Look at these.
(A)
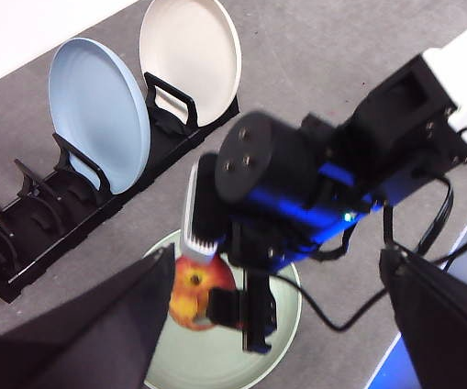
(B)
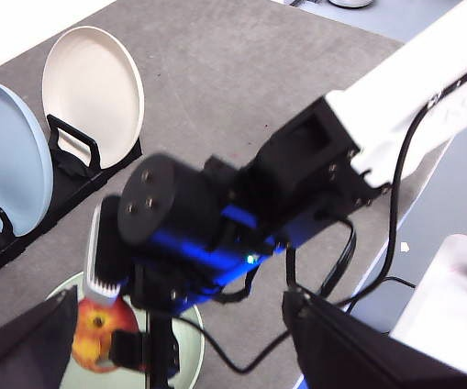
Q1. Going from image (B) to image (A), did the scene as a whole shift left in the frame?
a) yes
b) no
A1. b

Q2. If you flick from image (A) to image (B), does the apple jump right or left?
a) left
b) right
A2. a

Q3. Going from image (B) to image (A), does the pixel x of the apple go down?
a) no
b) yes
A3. a

